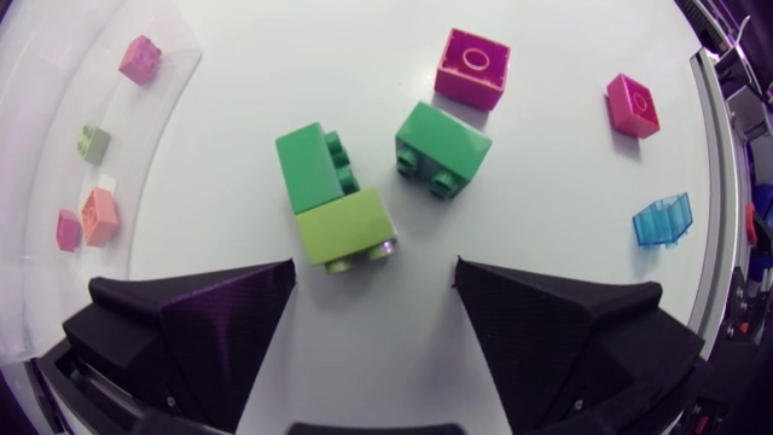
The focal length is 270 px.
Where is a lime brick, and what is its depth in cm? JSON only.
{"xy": [344, 228], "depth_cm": 9.0}
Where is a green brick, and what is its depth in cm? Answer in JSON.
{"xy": [443, 146], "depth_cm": 9.3}
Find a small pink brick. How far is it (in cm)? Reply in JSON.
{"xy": [471, 77], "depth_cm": 10.7}
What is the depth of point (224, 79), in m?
0.149
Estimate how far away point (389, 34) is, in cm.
14.2
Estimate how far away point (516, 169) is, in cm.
12.0
